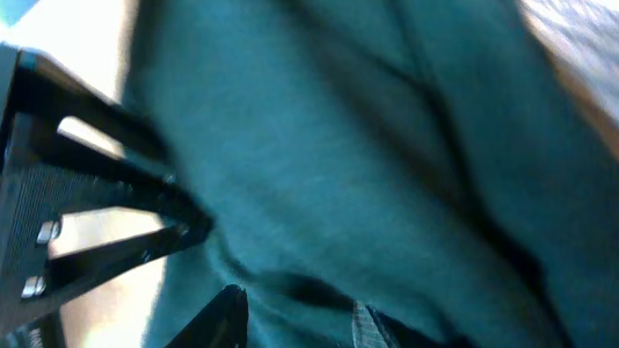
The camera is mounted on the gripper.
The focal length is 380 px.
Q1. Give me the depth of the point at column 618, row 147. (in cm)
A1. 8.2 cm

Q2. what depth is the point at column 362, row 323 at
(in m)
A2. 0.090 m

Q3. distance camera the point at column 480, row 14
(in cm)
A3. 9.9 cm

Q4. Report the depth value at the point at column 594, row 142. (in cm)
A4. 8.5 cm

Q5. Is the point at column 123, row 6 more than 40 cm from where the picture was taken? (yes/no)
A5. no

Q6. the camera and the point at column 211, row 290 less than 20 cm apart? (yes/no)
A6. yes

